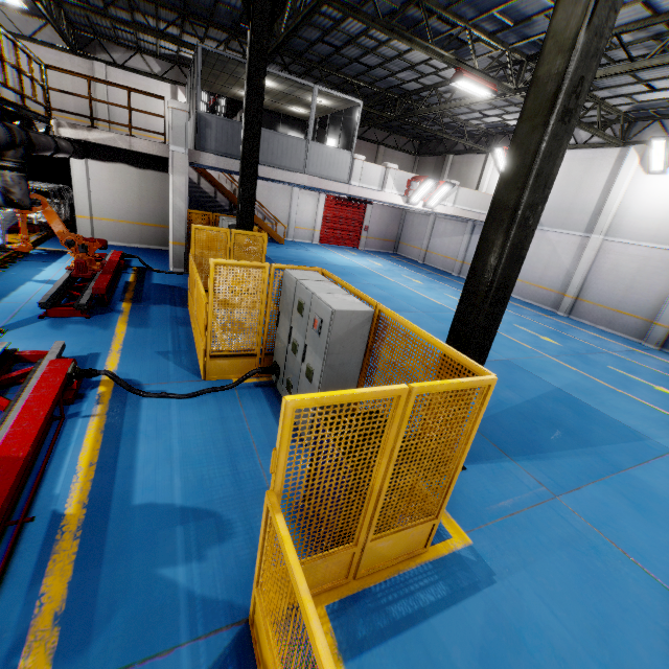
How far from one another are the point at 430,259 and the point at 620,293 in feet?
43.4

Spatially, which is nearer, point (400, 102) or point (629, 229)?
point (629, 229)

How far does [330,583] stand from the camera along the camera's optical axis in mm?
3223

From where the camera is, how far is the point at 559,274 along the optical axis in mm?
17859

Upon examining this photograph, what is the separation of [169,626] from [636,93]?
19.8 m

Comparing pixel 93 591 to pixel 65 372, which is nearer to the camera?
pixel 93 591

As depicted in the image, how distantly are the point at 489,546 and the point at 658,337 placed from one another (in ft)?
51.9

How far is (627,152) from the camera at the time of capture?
1503cm

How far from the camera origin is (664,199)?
14.1 meters

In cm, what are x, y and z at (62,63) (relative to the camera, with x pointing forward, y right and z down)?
(1736, -1413, -1408)

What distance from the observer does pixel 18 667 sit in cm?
239

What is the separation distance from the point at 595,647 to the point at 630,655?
33 centimetres

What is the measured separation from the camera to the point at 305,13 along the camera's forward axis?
30.7 ft

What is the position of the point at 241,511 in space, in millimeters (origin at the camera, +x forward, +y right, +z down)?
(3830, -1059, 2029)

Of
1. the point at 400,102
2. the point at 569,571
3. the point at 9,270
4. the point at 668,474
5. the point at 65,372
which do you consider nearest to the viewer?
the point at 569,571

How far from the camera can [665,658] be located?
3.19 meters

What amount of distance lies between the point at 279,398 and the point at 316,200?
22861 mm

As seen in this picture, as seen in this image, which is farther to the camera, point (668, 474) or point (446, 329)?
point (446, 329)

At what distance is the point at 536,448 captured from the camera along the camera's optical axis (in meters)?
6.00

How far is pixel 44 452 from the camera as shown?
4.11 meters

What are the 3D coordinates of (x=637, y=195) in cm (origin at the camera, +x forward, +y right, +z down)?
(1491, 1349, -618)

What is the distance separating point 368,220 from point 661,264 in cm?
1896

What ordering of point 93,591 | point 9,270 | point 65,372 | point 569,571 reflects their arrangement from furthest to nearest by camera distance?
point 9,270, point 65,372, point 569,571, point 93,591
